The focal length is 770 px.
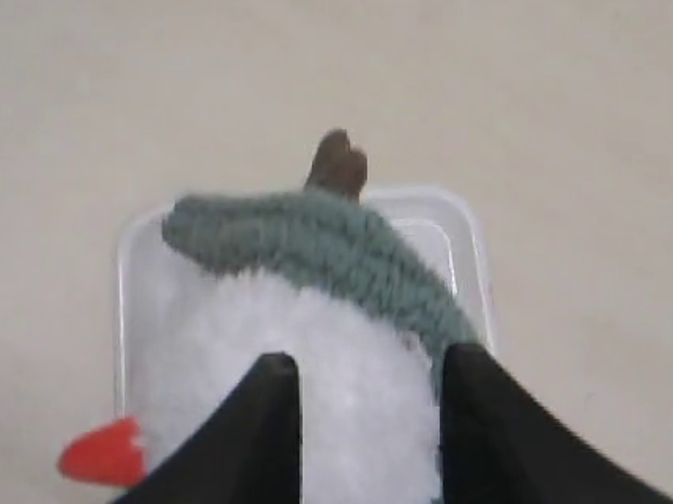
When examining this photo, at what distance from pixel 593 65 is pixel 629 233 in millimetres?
108

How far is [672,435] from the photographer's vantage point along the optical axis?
41.4 cm

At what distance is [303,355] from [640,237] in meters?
0.287

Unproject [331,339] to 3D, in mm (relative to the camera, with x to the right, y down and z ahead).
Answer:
(-1, 26, 232)

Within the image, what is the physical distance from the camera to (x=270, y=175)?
1.429 feet

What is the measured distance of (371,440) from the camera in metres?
0.228

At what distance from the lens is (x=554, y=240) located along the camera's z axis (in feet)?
1.441

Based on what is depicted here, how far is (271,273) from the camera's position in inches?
9.64

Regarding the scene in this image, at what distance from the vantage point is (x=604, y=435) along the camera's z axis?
1.348 ft

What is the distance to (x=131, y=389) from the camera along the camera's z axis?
39.4cm

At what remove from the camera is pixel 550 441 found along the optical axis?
0.284 feet

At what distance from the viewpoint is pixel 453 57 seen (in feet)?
1.531

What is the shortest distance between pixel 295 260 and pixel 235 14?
26.5 cm

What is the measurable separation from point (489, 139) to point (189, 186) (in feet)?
0.574

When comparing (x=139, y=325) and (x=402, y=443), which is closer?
(x=402, y=443)

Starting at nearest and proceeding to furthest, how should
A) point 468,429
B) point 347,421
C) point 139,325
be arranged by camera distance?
point 468,429 → point 347,421 → point 139,325

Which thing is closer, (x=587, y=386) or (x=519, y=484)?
(x=519, y=484)

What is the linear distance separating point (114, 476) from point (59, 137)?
24.6 centimetres

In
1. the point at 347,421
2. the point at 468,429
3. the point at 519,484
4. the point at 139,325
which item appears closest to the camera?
the point at 519,484

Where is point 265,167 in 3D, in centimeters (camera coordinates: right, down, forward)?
(-4.0, -4.8, 43.6)

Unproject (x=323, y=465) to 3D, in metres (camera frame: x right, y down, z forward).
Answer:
(-0.004, 0.060, 0.221)

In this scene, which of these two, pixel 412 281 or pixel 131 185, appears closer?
pixel 412 281

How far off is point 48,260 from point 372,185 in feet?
0.588
